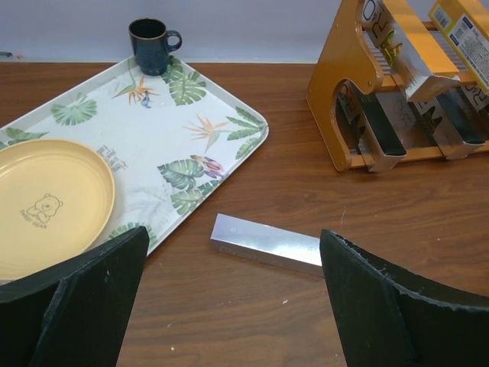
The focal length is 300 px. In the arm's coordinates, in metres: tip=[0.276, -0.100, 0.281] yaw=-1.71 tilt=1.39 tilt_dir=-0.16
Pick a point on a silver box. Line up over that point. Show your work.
Silver box: at (238, 237)
Where the gripper would land: (216, 314)
Offset right in the picture ≈ 0.023 m
Offset up in the picture ≈ 0.087 m
Picture right, in the arm's axes = (cos(yaw), sin(yaw)) = (cos(-1.71), sin(-1.71)) = (-0.139, -0.990)
Picture up, in the arm's axes = (-sin(yaw), cos(yaw)) = (0.990, -0.139)
Move = offset right * picture right + offset up * picture up = 0.023 * (-0.139, -0.990) + 0.087 * (0.990, -0.139) = (0.083, -0.035) m
New position = tip + move = (0.276, -0.100) + (0.083, -0.035) = (0.359, -0.135) m
Distance to move = sqrt(0.083^2 + (-0.035)^2) = 0.090 m
Lined up before moving (within 0.02 m)? 0.090 >= 0.02, so no
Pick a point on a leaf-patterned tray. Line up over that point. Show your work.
Leaf-patterned tray: at (172, 134)
Where the gripper would land: (216, 314)
Offset right in the picture ≈ -0.087 m
Offset up in the picture ≈ 0.277 m
Picture right, in the arm's axes = (cos(yaw), sin(yaw)) = (cos(-1.71), sin(-1.71)) = (-0.139, -0.990)
Picture up, in the arm's axes = (-sin(yaw), cos(yaw)) = (0.990, -0.139)
Move = offset right * picture right + offset up * picture up = -0.087 * (-0.139, -0.990) + 0.277 * (0.990, -0.139) = (0.286, 0.048) m
New position = tip + move = (0.276, -0.100) + (0.286, 0.048) = (0.562, -0.052) m
Distance to move = sqrt(0.286^2 + 0.048^2) = 0.290 m
Lined up before moving (within 0.02 m)? 0.290 >= 0.02, so no
